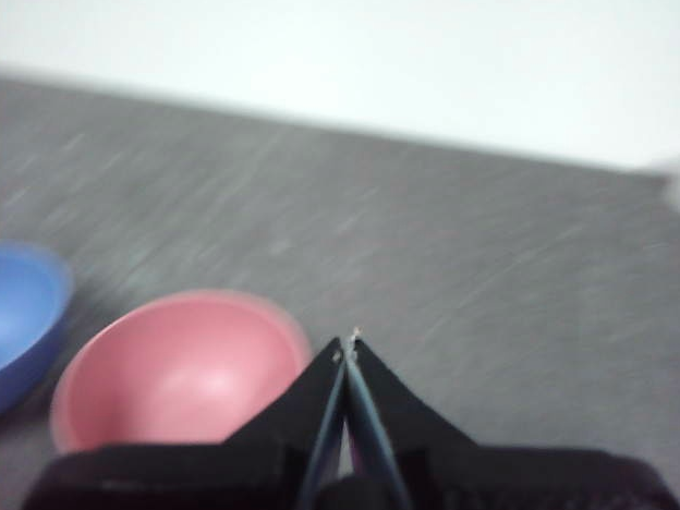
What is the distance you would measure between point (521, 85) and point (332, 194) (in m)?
0.338

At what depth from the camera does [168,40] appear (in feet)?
2.576

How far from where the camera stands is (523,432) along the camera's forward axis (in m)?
0.382

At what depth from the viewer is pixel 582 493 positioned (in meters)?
0.053

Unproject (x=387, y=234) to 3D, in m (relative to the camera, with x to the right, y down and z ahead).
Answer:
(0.056, -0.024, 0.581)

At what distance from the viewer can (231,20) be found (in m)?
0.748

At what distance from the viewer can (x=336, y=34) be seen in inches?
28.87

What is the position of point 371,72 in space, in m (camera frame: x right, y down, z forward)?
(0.048, -0.281, 0.757)

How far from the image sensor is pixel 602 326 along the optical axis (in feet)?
1.582

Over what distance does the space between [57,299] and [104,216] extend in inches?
8.43

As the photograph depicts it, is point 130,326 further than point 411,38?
No

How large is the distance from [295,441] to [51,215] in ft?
1.893

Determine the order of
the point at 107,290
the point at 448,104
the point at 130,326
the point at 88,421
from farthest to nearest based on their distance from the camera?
the point at 448,104 > the point at 107,290 > the point at 130,326 > the point at 88,421

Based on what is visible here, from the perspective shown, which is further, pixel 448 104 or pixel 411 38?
pixel 448 104

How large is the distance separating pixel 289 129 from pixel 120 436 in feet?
1.842

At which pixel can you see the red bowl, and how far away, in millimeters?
[179,372], 375 millimeters

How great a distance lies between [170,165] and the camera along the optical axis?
0.669 metres

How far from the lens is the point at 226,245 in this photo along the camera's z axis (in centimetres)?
53.9
